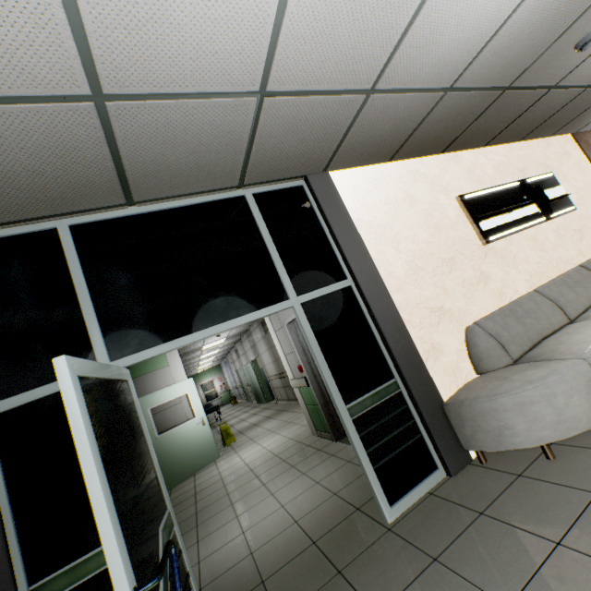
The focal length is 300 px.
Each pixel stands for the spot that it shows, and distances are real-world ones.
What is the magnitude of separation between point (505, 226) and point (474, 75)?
2.07 metres

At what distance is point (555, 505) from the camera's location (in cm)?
194

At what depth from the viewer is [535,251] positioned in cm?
420

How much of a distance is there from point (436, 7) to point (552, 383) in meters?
2.88

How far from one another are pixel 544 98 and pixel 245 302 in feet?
15.5

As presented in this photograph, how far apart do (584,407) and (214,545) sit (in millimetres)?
3820

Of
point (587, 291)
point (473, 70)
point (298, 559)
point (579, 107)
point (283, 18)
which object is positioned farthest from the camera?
point (579, 107)

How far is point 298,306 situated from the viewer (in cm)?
280

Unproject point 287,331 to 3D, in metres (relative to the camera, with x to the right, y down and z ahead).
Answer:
(-0.14, 0.65, 5.23)

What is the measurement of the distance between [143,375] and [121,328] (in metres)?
5.96

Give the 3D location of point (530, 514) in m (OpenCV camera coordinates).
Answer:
(1.55, 1.45, 1.95)

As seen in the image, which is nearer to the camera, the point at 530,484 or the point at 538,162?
the point at 530,484

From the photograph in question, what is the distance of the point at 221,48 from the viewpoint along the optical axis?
1.67 m

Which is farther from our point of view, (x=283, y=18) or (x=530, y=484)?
(x=530, y=484)

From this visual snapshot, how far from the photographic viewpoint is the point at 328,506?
10.1 ft

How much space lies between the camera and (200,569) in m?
2.96

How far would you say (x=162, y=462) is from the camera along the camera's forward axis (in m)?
6.36

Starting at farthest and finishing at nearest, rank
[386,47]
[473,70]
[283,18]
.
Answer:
1. [473,70]
2. [386,47]
3. [283,18]

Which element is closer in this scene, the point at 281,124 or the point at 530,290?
the point at 281,124

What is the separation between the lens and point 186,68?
1692mm

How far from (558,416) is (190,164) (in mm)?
3520

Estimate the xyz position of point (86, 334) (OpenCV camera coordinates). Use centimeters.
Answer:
(-156, 29, 220)

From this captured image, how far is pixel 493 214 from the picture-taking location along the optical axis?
4.07 metres
